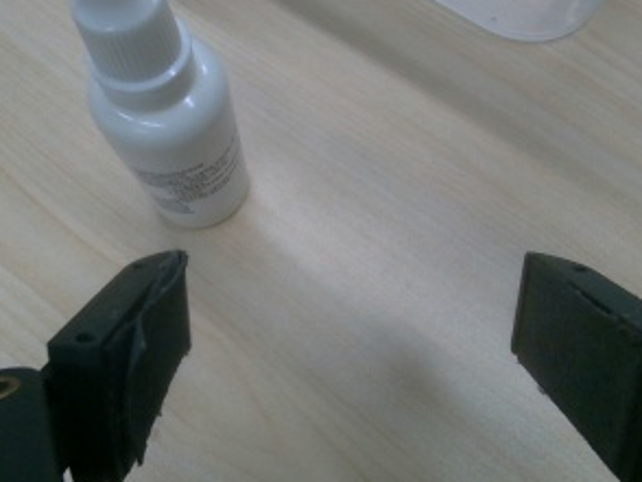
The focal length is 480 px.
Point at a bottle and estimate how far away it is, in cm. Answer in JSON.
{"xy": [164, 116], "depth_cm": 9.2}
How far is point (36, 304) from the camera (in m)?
0.14
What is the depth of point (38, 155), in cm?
15.1
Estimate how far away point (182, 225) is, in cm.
13.6
